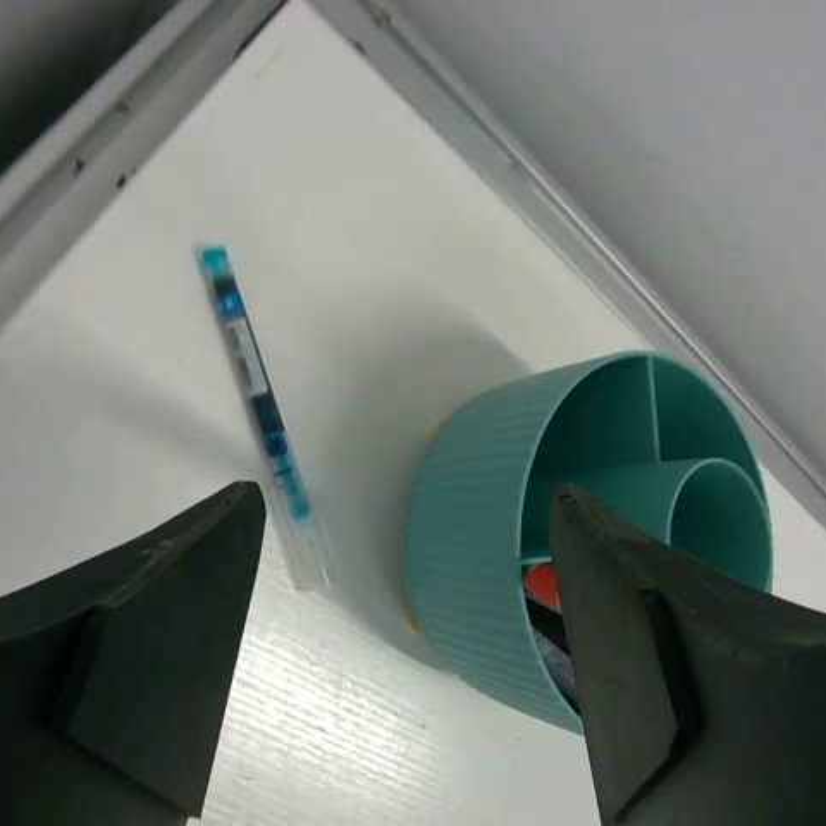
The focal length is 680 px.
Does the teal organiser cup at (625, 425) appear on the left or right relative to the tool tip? Right for the teal organiser cup at (625, 425).
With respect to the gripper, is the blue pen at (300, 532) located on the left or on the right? Easy: left.
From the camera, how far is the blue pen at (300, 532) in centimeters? The camera is 27.4 cm from the blue pen at (300, 532).
